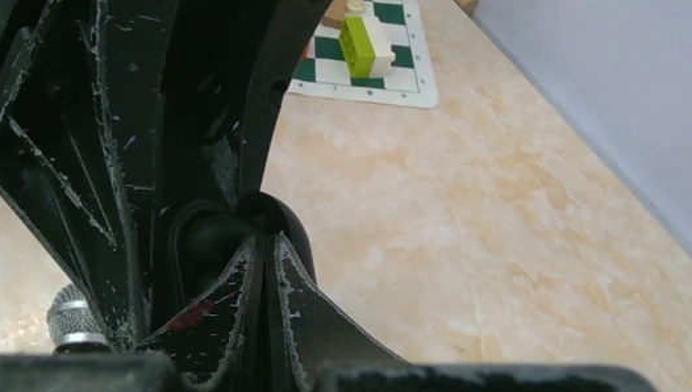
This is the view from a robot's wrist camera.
Pixel <250, 330> sits 0.086 m from the camera.
The distance from pixel <580, 244> to pixel <250, 330> is 0.518 m.
From where the picture was taken, pixel <253, 141> is about 0.167 m away.
In this image, the depth of pixel <74, 70> is roughly 0.143 m.
